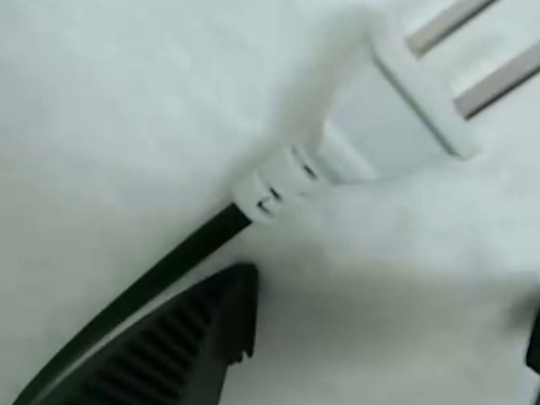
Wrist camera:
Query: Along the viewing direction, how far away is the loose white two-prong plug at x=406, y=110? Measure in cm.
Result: From the lens, the loose white two-prong plug at x=406, y=110 is about 8.9 cm away.
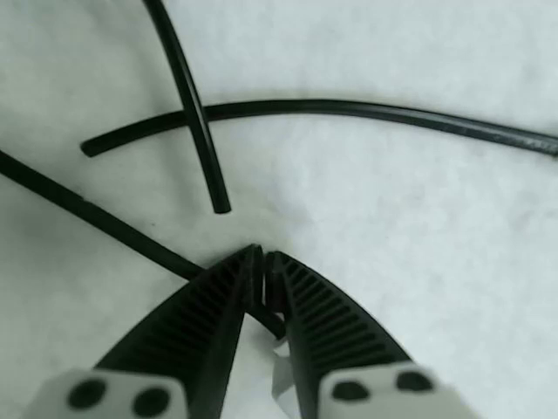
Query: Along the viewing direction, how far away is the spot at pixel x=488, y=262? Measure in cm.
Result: From the lens, the spot at pixel x=488, y=262 is about 12.3 cm away.
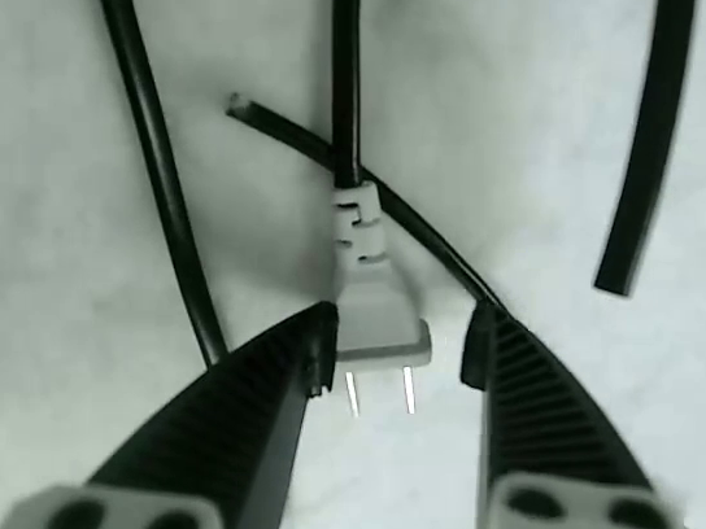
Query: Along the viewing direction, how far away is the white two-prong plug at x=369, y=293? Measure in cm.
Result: From the lens, the white two-prong plug at x=369, y=293 is about 11.8 cm away.
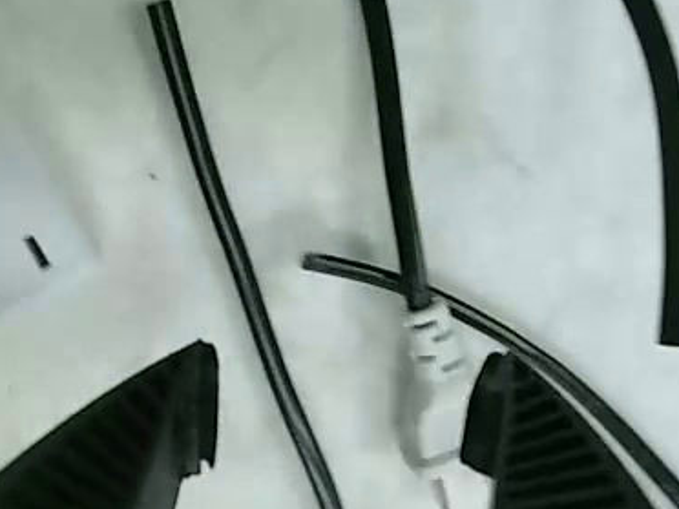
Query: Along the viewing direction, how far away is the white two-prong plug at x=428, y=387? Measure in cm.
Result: From the lens, the white two-prong plug at x=428, y=387 is about 19.7 cm away.
